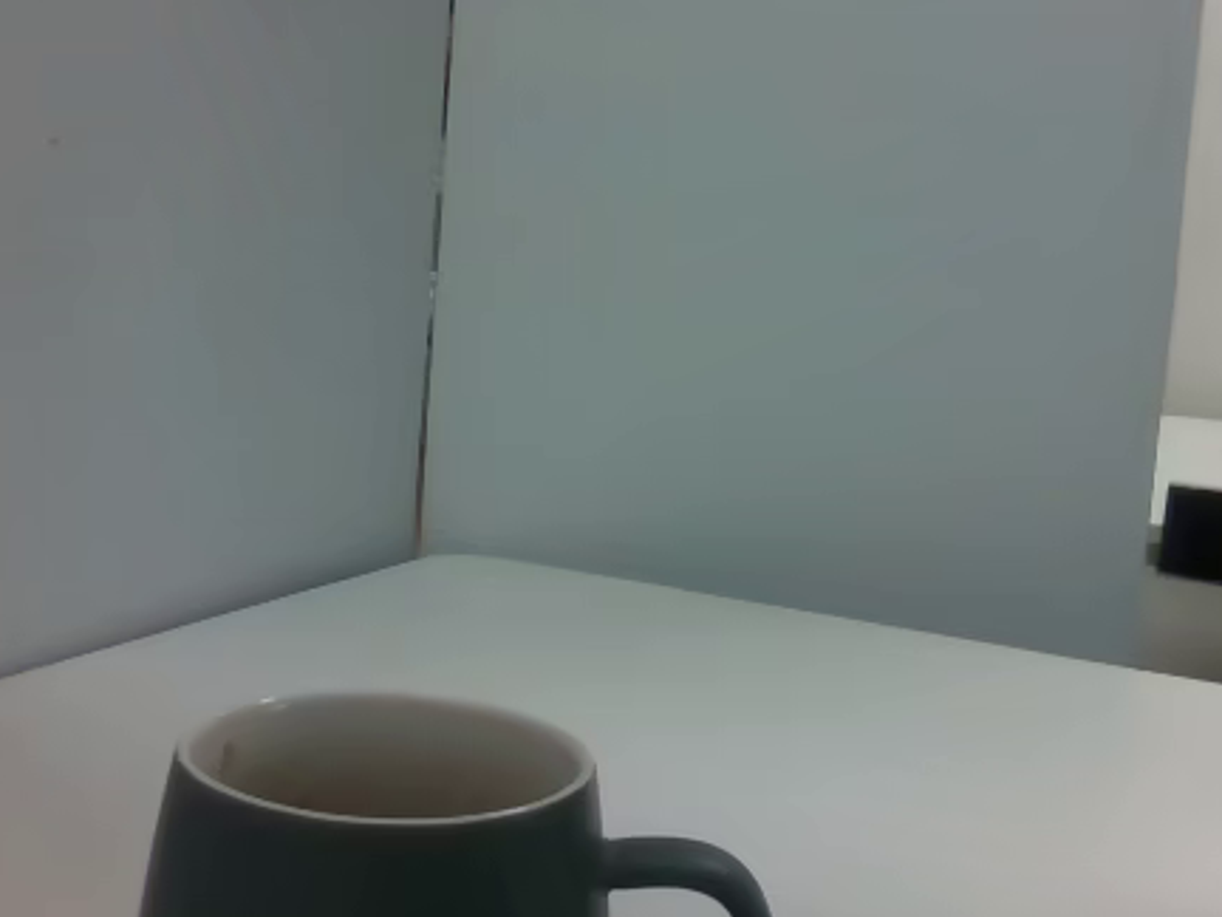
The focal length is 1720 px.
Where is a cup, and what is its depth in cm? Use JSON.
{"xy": [414, 867], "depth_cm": 28.8}
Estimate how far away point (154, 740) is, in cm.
60.9
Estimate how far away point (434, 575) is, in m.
0.903
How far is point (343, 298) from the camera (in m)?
0.858
